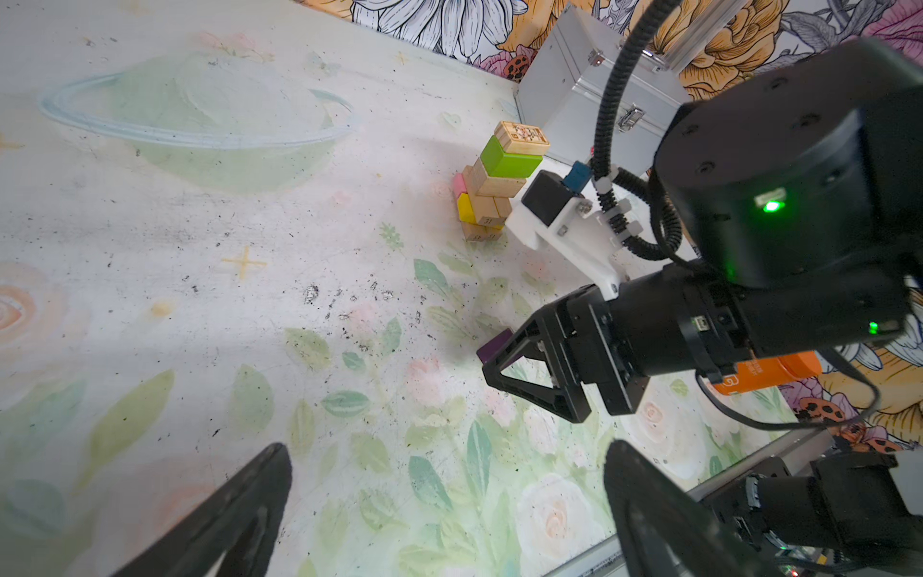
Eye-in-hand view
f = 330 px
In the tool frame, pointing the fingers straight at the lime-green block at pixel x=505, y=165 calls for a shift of 2.5 inches to the right and 1.2 inches up.
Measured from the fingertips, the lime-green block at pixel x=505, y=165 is 12.3 inches away.
